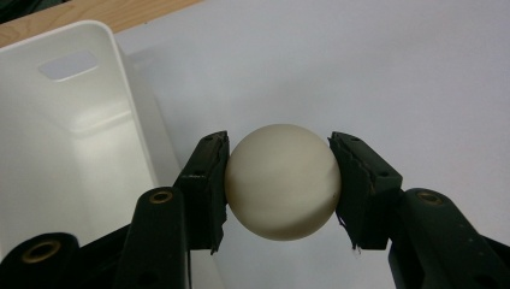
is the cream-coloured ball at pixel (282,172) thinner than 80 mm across yes
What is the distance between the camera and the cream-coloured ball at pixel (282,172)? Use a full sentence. The cream-coloured ball at pixel (282,172) has a depth from the camera of 88 mm.
